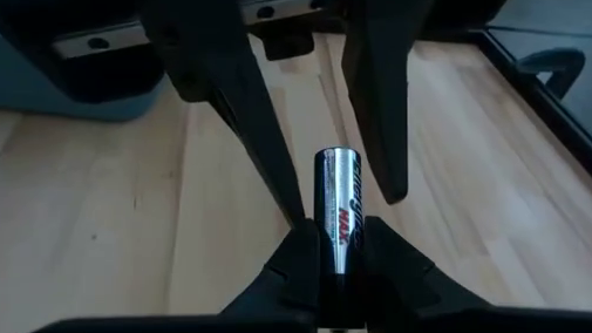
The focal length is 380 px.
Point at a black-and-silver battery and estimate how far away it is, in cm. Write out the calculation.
Location: (340, 221)
Endpoints: (339, 148), (339, 330)
Size in the image = 330 - 148 = 182 px
Physical size ~ 4.9 cm
Depth = focal length * physical size / size in the image = 380 * 4.9 / 182 = 10.2 cm
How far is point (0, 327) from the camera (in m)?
0.206
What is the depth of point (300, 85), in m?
0.411
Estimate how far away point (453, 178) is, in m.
0.340
